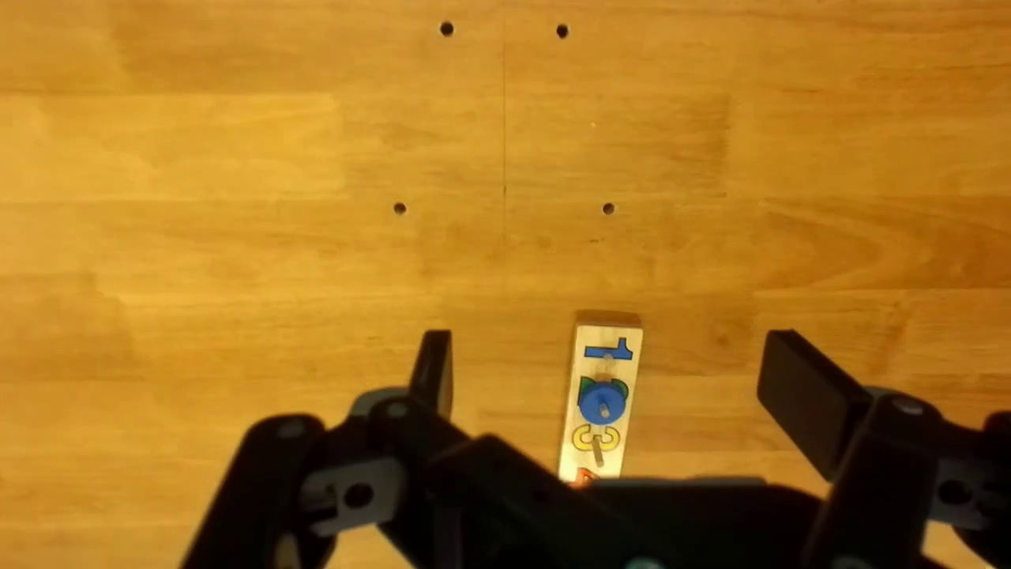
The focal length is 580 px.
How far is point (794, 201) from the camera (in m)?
0.44
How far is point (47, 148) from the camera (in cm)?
42.9
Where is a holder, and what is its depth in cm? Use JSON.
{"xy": [582, 367], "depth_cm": 47.5}
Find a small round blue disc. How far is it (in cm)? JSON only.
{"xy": [603, 402], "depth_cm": 47.4}
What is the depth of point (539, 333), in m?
0.47
